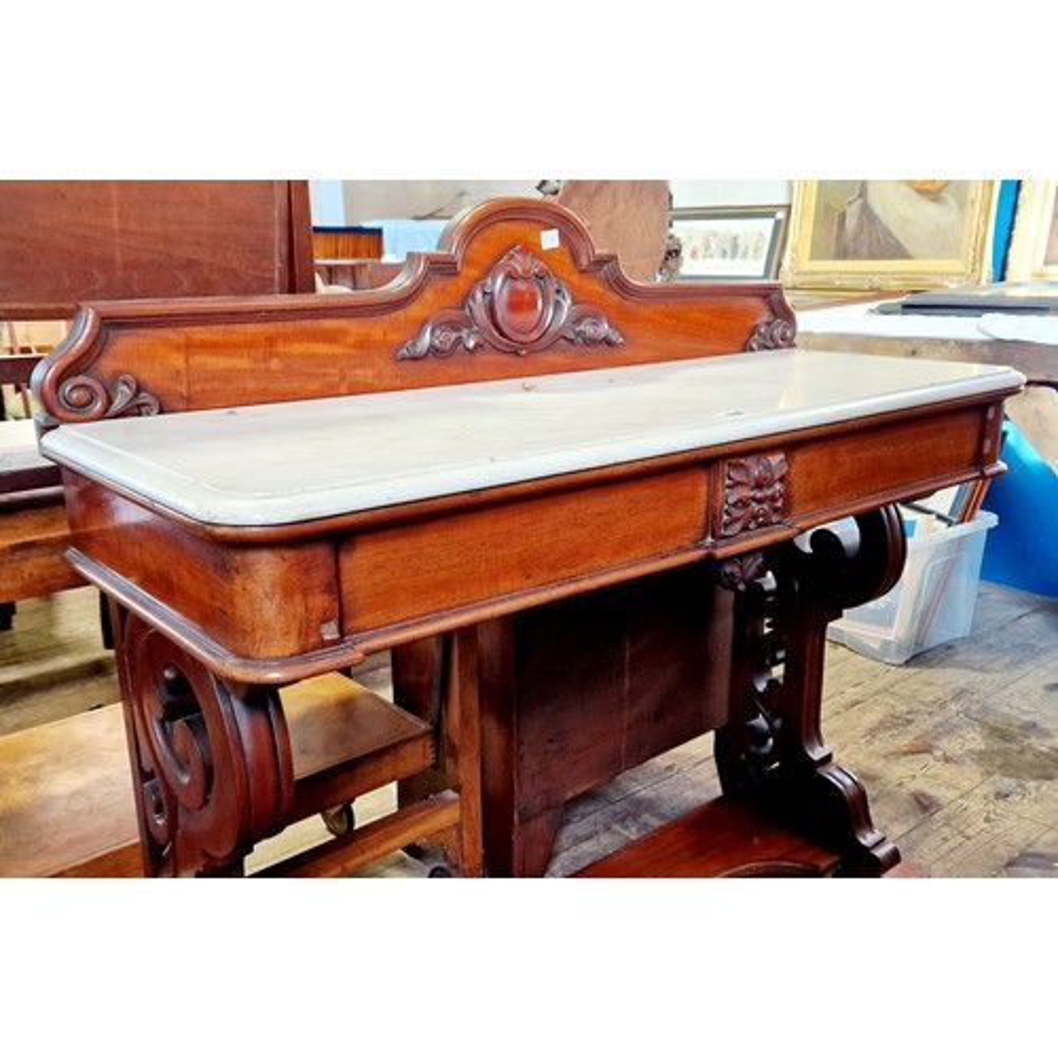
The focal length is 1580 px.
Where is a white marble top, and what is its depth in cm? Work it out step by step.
Position in the image: (491, 434)
Edge pixels: (60, 460), (1016, 375)
Size in the image = √((1016 - 60)² + (460 - 375)²) = 960 px
Actual size ≈ 108.3 cm
Distance = focal length × actual size / size in the image = 1580 × 108.3 / 960 = 178.2 cm
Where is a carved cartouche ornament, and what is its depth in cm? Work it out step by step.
Position in the image: (513, 314)
Edge pixels: (403, 345), (597, 309)
Size in the image = √((597 - 403)² + (345 - 309)²) = 197 px
Actual size ≈ 26.7 cm
Distance = focal length × actual size / size in the image = 1580 × 26.7 / 197 = 214.1 cm
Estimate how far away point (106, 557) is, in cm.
176.6
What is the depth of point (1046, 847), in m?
2.854
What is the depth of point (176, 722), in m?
1.839
